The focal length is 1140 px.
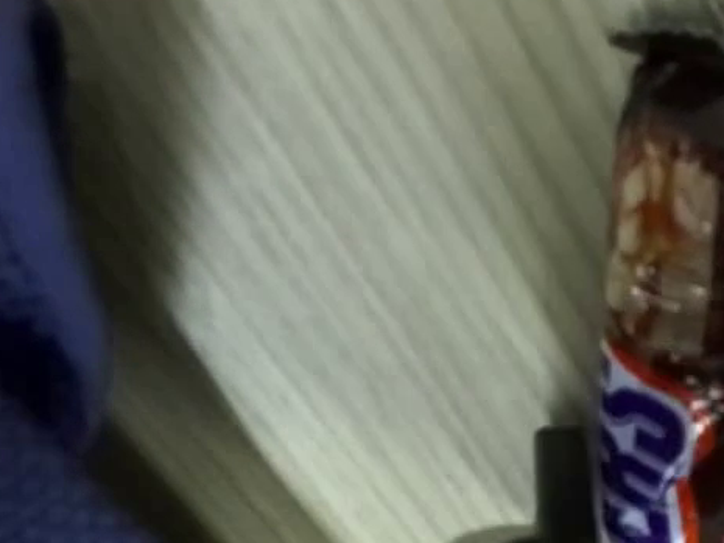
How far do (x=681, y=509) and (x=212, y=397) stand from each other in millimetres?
71

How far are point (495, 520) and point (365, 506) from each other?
2.1cm

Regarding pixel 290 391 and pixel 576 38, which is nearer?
pixel 576 38

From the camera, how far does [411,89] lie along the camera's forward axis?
15.0cm

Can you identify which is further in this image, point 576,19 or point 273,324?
point 273,324

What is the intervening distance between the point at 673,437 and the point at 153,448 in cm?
8.1

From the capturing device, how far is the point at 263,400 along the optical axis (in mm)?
173

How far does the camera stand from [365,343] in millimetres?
166

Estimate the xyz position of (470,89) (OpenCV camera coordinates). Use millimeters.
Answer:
(14, -23, 148)

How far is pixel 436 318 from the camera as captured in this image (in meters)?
0.16

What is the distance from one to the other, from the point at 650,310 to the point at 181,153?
6.6 centimetres

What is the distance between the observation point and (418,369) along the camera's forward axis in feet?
0.55

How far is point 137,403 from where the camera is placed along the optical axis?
176 mm

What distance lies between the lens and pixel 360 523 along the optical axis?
0.18 meters

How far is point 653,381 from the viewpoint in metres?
0.14

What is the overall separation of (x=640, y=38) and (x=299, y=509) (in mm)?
90

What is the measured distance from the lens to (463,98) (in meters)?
0.15

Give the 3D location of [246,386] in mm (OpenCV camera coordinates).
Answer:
(-17, 17, 172)

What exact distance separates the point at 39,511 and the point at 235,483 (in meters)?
0.03

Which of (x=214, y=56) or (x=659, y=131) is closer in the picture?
(x=659, y=131)

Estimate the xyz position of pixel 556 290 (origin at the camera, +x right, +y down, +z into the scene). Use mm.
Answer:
(27, 3, 158)
